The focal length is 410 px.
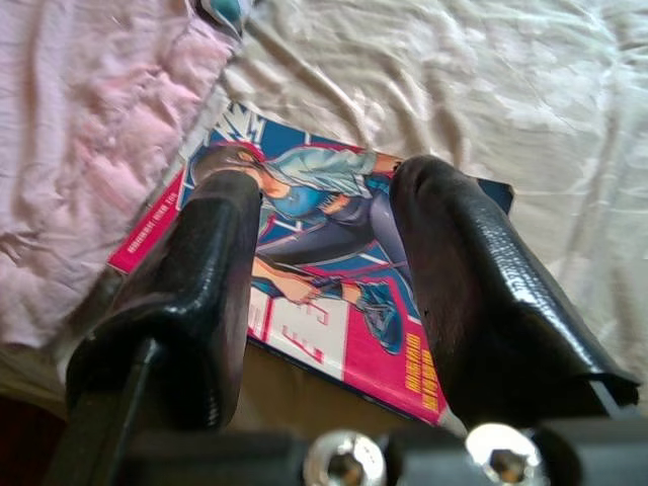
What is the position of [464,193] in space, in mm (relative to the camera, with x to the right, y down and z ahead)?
(25, -8, 71)

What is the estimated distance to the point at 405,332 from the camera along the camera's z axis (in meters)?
0.217

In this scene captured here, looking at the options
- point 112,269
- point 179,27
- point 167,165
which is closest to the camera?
point 112,269

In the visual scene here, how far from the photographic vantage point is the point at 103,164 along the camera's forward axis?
0.277 m

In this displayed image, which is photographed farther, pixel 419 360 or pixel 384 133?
pixel 384 133

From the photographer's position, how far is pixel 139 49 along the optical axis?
326 millimetres

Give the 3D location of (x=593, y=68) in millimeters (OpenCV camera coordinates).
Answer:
(237, -148, 347)

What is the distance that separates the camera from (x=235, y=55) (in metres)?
0.366

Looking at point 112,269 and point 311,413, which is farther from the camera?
point 112,269

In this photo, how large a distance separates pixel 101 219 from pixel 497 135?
0.942 feet

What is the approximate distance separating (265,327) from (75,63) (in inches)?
10.02

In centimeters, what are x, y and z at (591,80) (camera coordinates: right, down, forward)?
(23.0, -13.4, 33.9)

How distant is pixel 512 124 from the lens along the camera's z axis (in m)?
0.314

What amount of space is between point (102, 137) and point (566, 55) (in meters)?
0.392

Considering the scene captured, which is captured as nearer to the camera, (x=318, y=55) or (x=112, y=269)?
(x=112, y=269)

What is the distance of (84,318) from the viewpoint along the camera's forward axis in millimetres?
251

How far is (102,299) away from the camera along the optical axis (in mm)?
254

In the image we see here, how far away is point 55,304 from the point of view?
235 mm

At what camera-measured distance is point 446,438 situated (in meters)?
0.051

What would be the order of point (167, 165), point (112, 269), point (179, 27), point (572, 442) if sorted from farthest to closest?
point (179, 27)
point (167, 165)
point (112, 269)
point (572, 442)

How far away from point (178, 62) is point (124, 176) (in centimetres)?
11.9

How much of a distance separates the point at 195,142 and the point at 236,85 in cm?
7.6

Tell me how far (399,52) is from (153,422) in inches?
14.72
